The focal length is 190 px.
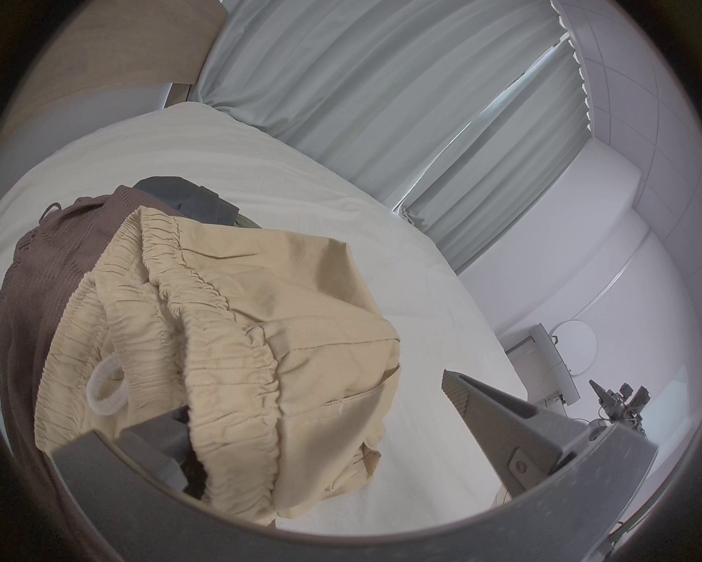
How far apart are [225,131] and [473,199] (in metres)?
1.790

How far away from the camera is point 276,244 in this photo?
0.644 feet

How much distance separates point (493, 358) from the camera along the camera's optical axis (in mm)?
667

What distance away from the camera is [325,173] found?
0.857 meters

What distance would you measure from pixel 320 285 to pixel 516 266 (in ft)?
7.673

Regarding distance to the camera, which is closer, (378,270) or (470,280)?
(378,270)

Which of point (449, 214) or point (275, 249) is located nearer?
point (275, 249)

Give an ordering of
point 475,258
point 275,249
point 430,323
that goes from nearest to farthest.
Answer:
1. point 275,249
2. point 430,323
3. point 475,258

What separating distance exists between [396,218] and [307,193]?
2.721 ft

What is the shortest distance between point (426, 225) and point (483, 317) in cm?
88.4

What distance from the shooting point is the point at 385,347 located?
0.121 m

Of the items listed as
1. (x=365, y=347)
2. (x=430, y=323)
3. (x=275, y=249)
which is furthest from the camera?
(x=430, y=323)

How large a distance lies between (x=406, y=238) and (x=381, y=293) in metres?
0.646

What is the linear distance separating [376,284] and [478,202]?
5.409 feet

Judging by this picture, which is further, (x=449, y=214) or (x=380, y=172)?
(x=449, y=214)

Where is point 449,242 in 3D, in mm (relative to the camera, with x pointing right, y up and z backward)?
(971, 389, -1722)

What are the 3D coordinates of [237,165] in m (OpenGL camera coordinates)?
(-0.277, 0.284, -0.377)

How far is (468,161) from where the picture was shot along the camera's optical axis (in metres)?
1.081

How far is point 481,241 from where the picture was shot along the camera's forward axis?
1.798 m

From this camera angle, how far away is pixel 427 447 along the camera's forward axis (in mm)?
216

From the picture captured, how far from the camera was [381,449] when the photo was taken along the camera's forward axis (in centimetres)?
18.0

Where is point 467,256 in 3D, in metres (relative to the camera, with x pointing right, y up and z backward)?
(1.314, 0.281, -1.936)

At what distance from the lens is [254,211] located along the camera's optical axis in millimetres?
312
